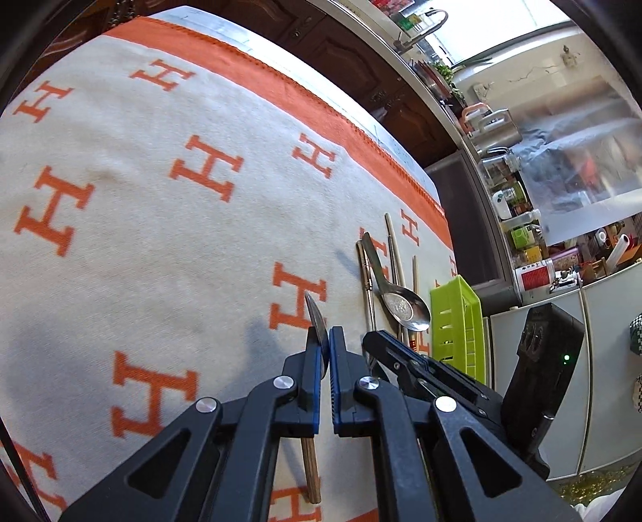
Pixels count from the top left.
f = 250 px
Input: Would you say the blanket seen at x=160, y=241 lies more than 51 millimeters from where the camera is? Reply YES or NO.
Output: YES
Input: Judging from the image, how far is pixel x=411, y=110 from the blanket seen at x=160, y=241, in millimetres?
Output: 944 millimeters
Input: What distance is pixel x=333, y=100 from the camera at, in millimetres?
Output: 311 millimeters
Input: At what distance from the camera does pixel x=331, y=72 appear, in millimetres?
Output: 613 millimeters
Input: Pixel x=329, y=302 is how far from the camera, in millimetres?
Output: 184 millimeters
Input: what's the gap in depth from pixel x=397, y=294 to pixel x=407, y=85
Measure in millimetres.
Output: 389 millimeters
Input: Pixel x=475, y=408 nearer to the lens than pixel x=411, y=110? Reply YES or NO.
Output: YES
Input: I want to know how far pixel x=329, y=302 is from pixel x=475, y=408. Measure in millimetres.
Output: 130 millimeters
